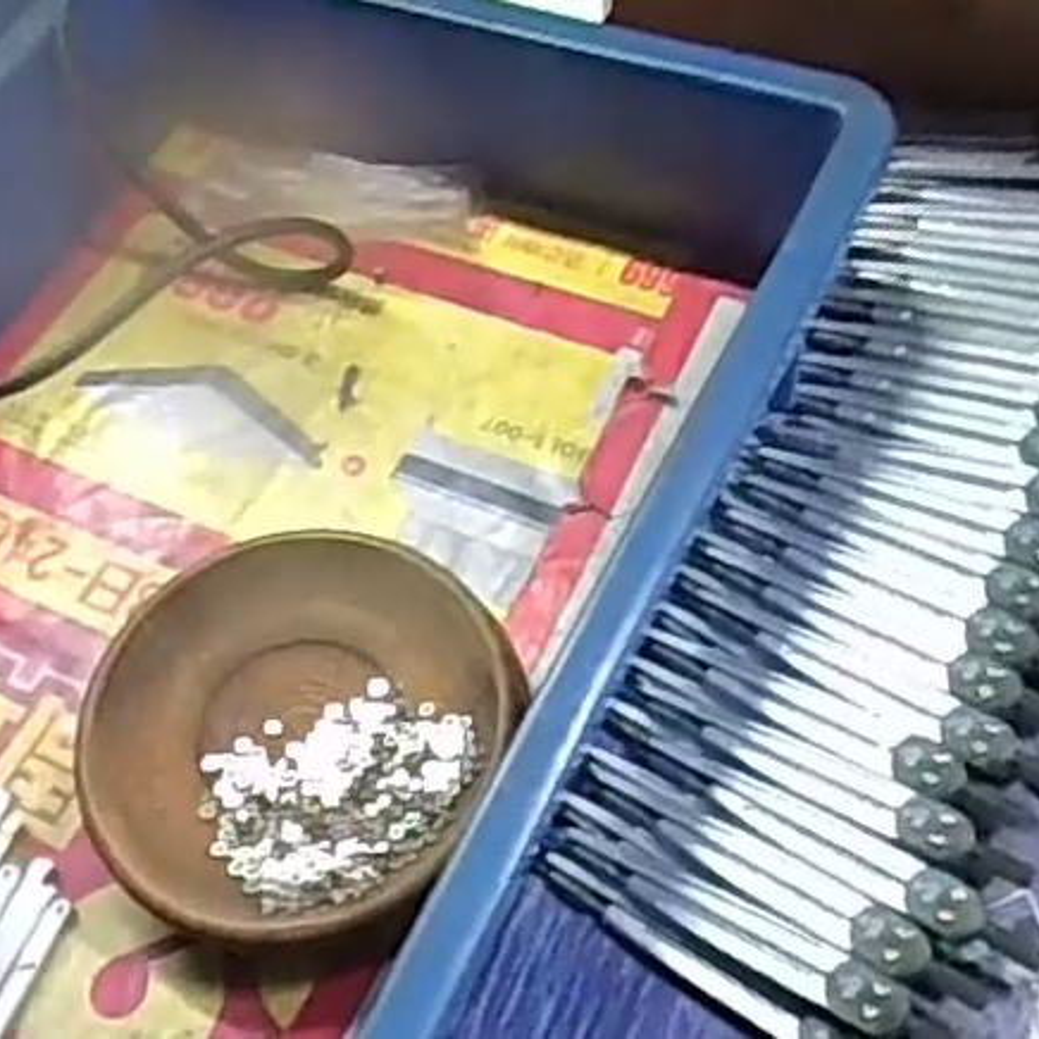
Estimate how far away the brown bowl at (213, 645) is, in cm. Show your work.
Opposite edges: (79, 704), (529, 701)
Actual span ≈ 12.3 cm
Apparent span = √((529 − 79)² + (704 − 701)²) = 450 px
Focal length ≈ 1400 px
Depth = focal length × actual span ÷ apparent span = 1400 × 12.3 ÷ 450 = 38.3 cm
